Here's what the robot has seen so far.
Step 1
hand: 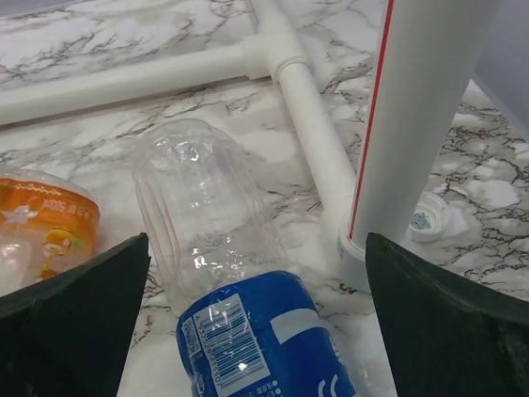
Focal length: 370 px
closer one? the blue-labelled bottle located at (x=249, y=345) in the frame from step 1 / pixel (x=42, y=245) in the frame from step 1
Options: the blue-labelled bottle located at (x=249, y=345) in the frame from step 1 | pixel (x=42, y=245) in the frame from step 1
the blue-labelled bottle located at (x=249, y=345) in the frame from step 1
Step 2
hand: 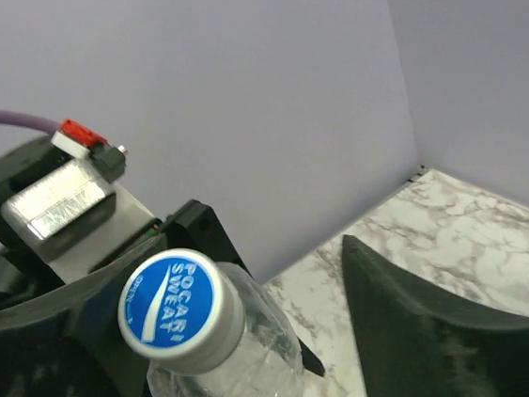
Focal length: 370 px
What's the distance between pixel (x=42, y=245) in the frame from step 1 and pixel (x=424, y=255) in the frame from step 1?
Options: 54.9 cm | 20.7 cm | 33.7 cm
20.7 cm
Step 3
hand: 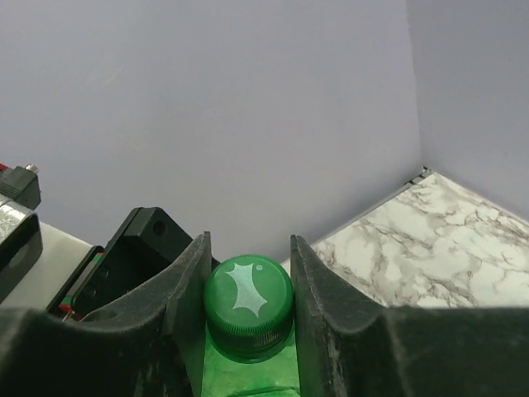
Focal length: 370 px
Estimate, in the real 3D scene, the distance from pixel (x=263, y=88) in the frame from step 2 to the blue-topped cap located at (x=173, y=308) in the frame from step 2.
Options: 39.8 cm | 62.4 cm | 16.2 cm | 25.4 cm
62.4 cm
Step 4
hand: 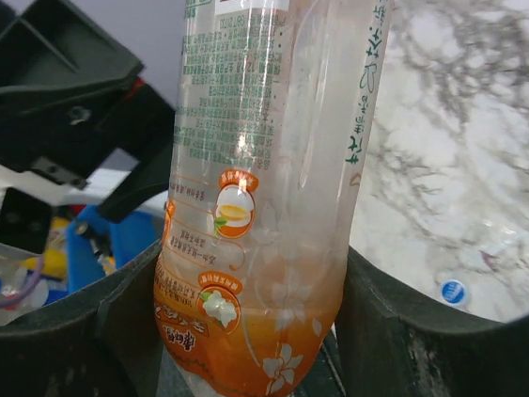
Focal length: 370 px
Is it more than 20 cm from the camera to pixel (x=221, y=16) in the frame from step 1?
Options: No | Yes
Yes
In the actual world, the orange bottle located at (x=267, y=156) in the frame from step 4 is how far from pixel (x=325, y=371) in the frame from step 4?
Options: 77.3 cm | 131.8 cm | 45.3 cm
45.3 cm
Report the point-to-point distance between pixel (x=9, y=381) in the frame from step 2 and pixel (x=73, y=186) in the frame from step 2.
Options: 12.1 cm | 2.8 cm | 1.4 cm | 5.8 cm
12.1 cm
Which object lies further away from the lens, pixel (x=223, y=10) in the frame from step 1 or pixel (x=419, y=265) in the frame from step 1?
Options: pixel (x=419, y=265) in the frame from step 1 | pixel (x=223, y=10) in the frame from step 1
pixel (x=223, y=10) in the frame from step 1
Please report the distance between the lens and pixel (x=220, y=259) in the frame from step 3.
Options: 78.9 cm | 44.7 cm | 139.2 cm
78.9 cm
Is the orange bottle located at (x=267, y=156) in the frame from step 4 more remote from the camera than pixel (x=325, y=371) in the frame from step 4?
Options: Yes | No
No
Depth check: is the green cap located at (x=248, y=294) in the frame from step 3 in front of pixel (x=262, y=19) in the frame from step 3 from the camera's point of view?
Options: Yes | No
Yes
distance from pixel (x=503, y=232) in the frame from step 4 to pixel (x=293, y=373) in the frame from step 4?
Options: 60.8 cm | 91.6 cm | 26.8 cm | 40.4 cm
40.4 cm
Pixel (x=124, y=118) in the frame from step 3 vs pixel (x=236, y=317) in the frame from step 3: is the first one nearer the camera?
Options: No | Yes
No
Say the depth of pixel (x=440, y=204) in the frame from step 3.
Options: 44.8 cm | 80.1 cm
80.1 cm
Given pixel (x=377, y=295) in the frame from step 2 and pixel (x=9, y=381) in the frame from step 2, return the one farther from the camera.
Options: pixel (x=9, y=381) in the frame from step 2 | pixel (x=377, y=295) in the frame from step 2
pixel (x=377, y=295) in the frame from step 2
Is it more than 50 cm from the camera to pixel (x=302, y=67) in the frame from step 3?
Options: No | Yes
Yes
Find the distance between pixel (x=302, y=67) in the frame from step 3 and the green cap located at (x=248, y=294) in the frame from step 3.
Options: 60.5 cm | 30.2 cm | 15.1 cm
60.5 cm
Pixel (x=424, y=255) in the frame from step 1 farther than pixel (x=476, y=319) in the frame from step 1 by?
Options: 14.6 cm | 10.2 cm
14.6 cm
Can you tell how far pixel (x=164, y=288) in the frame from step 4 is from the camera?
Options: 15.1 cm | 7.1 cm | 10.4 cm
10.4 cm
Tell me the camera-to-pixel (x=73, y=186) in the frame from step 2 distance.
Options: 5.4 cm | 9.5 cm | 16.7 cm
16.7 cm
